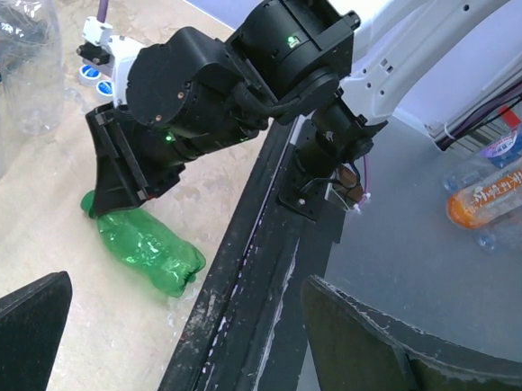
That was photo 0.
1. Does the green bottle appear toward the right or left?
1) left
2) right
1
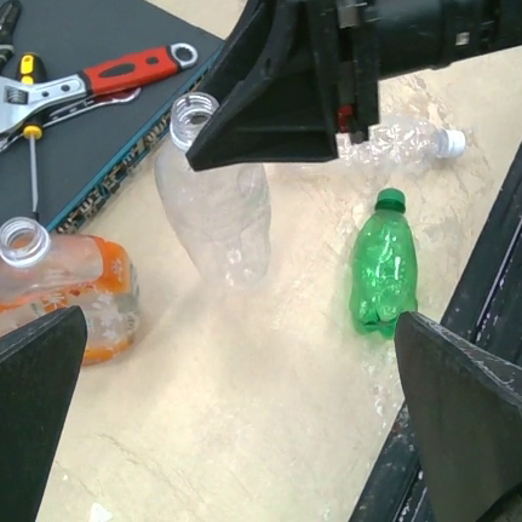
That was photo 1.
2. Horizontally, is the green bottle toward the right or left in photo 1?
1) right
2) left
1
